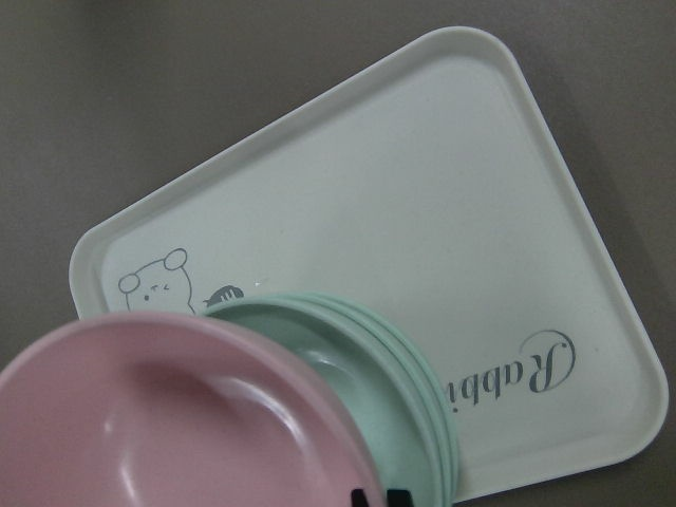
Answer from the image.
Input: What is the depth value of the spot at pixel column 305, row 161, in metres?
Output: 0.280 metres
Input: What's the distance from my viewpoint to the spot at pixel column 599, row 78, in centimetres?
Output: 22.8 centimetres
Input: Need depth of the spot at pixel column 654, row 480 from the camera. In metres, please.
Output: 0.220 metres
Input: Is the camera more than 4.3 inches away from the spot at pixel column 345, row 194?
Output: Yes
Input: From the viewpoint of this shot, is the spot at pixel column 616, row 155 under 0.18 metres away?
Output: No
